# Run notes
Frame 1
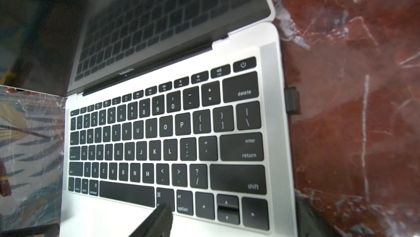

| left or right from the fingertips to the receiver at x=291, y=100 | right |
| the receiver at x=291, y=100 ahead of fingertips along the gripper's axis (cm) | 2.9 |
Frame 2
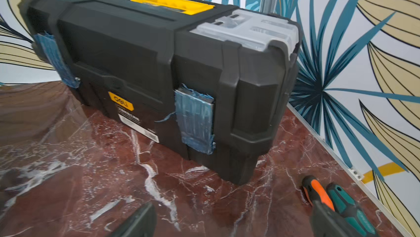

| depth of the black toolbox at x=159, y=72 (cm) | 17.0 |
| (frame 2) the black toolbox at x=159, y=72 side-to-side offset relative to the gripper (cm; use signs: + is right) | -7.7 |
